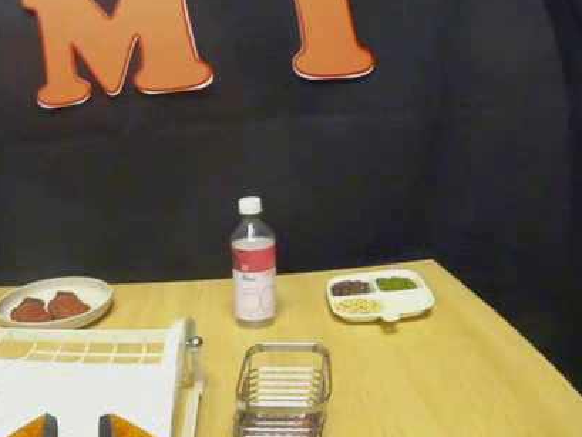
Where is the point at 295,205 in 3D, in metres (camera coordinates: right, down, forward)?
(0.009, -0.027, 0.872)

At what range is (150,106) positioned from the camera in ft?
2.649

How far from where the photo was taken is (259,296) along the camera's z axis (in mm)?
592

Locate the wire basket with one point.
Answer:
[281,406]

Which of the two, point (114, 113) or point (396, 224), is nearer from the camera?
point (114, 113)

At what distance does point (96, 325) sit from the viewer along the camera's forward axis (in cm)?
60.7

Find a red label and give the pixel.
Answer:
(252, 262)

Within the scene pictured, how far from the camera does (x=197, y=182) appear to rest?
0.846m

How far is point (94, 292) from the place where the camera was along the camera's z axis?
2.294ft

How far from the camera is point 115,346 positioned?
1.764ft

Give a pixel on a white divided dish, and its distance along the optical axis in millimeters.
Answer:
(380, 296), 652 millimeters

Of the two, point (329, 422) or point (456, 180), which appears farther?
point (456, 180)

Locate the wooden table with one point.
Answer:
(473,423)

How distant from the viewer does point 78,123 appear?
0.801 meters

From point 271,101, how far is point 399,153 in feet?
0.869

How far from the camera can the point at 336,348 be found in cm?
55.3

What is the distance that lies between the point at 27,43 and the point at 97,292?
58.0 centimetres

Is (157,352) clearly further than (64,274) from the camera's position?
No

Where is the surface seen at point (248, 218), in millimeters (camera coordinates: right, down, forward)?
(-54, 0, 594)

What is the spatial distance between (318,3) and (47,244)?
772mm

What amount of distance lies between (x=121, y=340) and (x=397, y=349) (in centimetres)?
32.7
